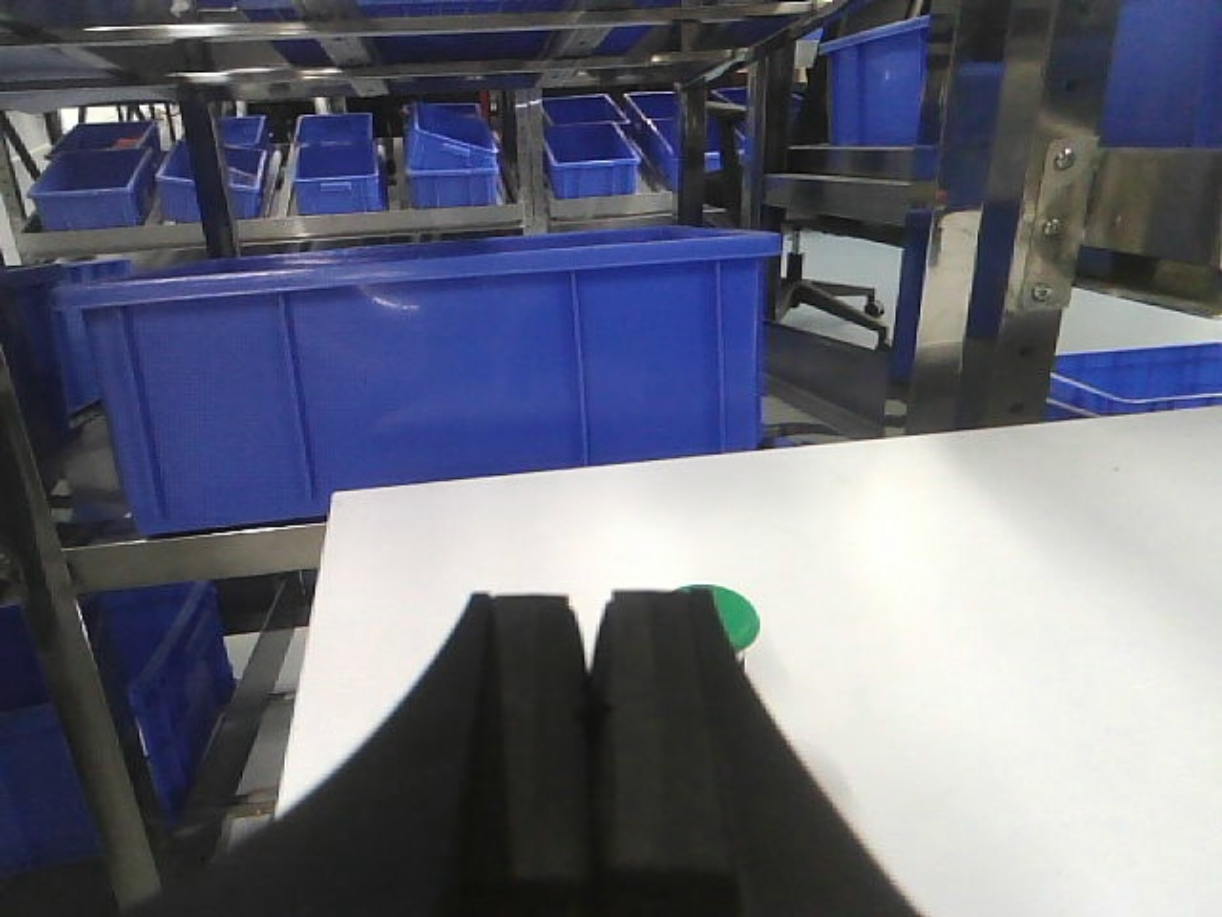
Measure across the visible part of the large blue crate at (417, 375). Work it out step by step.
Actual span ≈ 44.2 cm
Edges: (106, 407), (764, 340)
Span in pixels = √((764 − 106)² + (407 − 340)²) = 661 px
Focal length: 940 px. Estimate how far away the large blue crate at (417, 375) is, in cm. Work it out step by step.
Distance = focal length × actual span / span in pixels = 940 × 44.2 / 661 = 62.9 cm
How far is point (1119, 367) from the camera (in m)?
1.456
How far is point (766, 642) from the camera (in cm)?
43.0
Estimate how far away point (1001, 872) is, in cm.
31.7
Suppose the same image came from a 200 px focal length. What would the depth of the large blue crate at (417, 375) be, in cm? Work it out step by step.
Distance = focal length × actual span / span in pixels = 200 × 44.2 / 661 = 13.4 cm
